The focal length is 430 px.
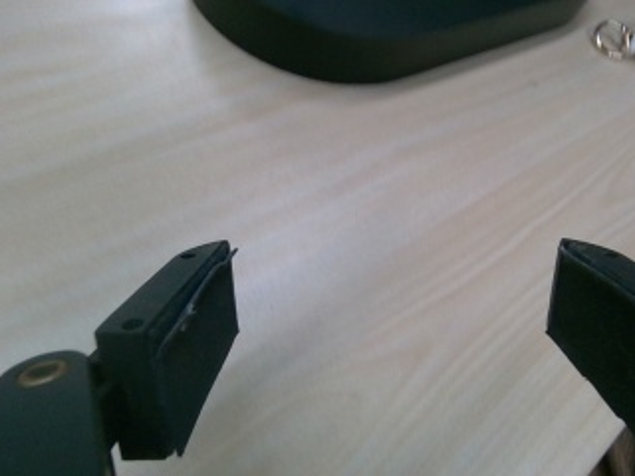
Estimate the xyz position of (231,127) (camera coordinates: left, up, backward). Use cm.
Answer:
(3.6, 4.7, -18.5)

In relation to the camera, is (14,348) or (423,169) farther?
(423,169)

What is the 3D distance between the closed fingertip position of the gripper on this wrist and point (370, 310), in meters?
0.053

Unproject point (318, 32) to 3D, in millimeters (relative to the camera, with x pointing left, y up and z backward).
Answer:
(-1, 88, -184)

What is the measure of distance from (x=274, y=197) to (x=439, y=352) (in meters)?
0.088

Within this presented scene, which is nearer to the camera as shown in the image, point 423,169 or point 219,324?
point 219,324

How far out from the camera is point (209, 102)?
0.619 ft

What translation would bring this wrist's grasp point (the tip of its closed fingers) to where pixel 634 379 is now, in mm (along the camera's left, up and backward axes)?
(-36, -17, 43)

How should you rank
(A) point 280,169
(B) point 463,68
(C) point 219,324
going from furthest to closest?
(B) point 463,68 > (A) point 280,169 > (C) point 219,324

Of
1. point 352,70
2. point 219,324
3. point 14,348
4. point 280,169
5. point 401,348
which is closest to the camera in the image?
point 219,324

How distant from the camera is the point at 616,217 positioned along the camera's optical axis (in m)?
0.211

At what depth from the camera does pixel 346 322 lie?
157 mm

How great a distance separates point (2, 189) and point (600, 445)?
0.235 m

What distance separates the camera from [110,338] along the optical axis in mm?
66

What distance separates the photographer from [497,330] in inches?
6.62

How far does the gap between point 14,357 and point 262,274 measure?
0.077 m

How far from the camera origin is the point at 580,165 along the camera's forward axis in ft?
0.729

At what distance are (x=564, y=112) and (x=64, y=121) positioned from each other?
25.1 centimetres

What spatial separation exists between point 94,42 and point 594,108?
0.881 feet

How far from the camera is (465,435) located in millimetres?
147

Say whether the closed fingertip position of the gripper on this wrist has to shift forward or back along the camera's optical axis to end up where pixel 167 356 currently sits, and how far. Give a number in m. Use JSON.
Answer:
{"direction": "back", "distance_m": 0.043}

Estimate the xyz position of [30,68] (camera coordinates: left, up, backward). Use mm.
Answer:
(112, 67, -178)

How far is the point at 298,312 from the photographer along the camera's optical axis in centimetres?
15.5

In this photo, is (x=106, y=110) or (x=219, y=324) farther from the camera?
(x=106, y=110)

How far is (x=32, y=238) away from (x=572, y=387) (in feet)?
0.670

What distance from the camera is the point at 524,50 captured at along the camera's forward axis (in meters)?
0.258

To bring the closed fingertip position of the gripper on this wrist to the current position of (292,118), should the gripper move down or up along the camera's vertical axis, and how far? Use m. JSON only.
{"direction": "up", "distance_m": 0.061}
